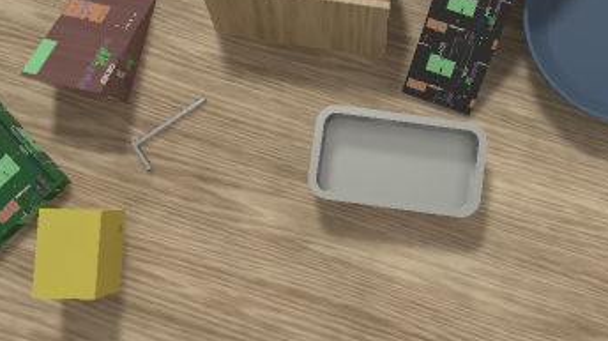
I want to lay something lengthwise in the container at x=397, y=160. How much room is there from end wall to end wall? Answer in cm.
11
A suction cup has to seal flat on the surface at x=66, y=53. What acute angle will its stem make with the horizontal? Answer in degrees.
57
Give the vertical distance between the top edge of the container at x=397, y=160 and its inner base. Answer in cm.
3
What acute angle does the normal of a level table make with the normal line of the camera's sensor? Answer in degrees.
6
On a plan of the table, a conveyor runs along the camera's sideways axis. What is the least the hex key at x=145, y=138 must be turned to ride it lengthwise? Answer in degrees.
34
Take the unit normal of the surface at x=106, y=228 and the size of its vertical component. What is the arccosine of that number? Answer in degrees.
88
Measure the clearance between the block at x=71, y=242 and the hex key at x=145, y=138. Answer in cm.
3
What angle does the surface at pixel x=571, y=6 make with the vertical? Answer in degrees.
90
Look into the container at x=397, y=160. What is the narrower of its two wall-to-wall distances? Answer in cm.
6
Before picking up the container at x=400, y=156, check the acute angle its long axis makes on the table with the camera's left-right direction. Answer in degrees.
8
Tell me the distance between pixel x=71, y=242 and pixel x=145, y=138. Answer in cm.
10
